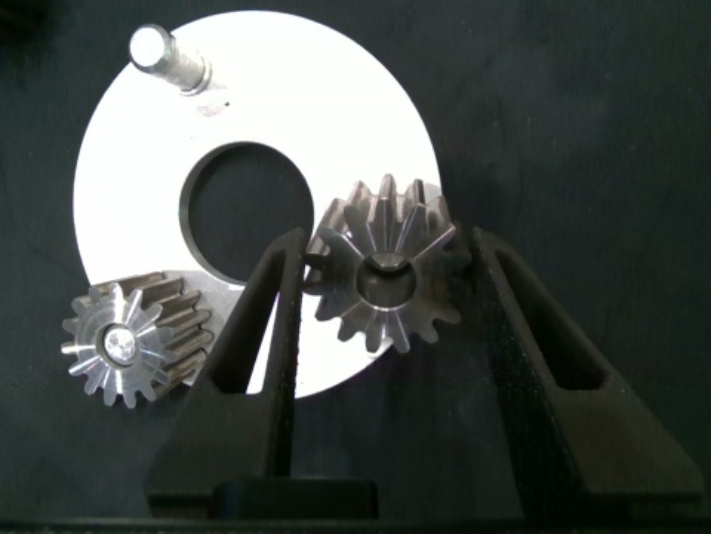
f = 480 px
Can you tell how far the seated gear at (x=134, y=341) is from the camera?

Around 15.3 cm

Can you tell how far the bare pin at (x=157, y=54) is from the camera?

Around 13.9 cm

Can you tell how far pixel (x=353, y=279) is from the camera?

Around 12.3 cm

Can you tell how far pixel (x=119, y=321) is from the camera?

Around 15.2 cm

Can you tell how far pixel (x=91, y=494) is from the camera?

Around 20.4 cm

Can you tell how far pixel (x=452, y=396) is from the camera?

Around 17.4 cm

